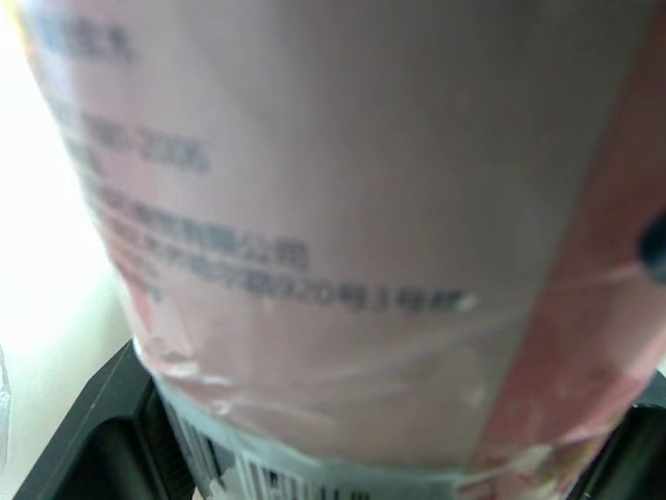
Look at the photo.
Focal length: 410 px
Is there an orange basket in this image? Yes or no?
No.
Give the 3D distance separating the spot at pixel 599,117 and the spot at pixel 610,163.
5 millimetres.
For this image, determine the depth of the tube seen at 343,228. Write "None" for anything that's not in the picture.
50 millimetres.
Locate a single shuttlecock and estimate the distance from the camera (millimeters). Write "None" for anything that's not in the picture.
None
